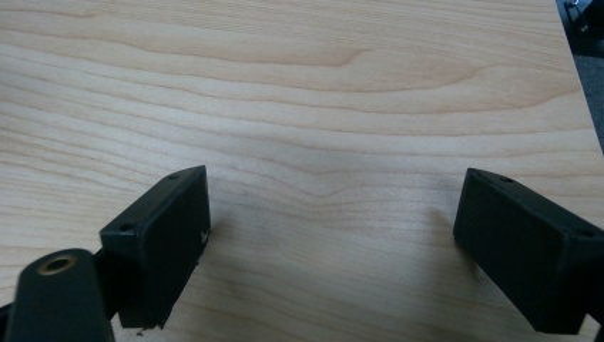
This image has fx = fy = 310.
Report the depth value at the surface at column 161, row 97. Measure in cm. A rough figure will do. I'd estimate 13cm.
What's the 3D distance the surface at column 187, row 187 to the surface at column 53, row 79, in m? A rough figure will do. I get 0.11m.
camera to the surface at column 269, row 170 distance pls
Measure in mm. The surface at column 269, row 170 sits about 118mm away.
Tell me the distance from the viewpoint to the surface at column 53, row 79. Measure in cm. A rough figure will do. I'd say 14cm.
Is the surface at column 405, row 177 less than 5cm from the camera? Nope
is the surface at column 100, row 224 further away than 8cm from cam Yep
